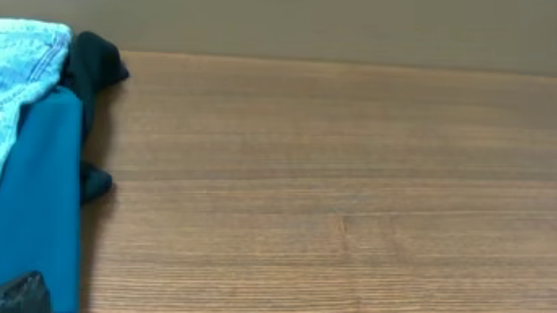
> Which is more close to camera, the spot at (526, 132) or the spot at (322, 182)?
The spot at (322, 182)
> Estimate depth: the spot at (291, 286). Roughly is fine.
33 cm
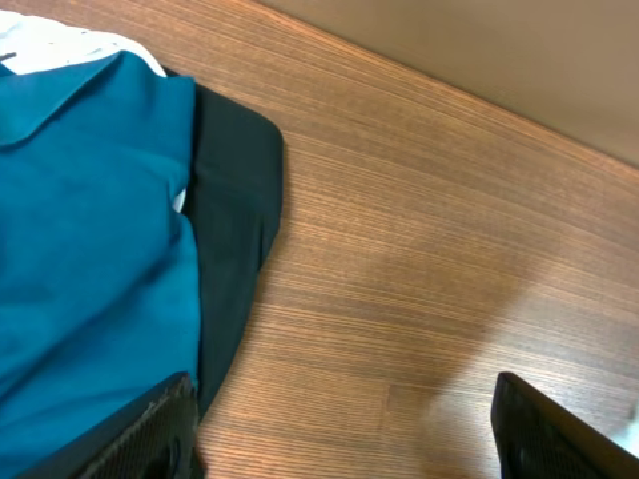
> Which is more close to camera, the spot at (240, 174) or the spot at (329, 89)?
The spot at (240, 174)
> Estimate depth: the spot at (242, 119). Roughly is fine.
33 cm
